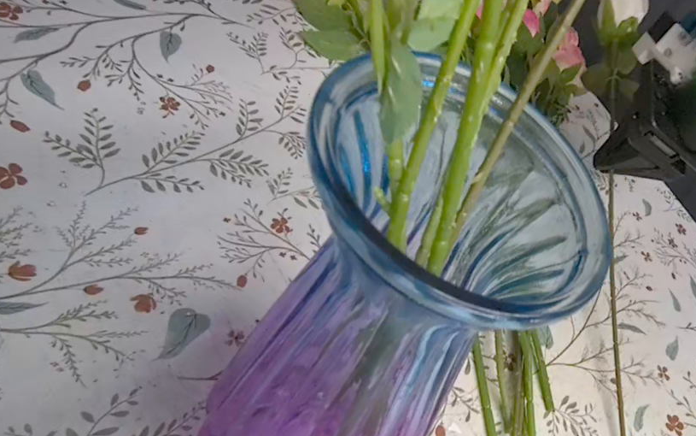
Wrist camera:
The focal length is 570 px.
Query: Distance from camera: which is greater, the point at x=676, y=264 or the point at x=484, y=173?
Result: The point at x=676, y=264.
Query: Which lies at a shorter distance from the camera: the point at x=327, y=126 or the point at x=129, y=67?
Result: The point at x=327, y=126.
Query: distance from camera to the point at x=218, y=175?
Result: Approx. 0.439 m.
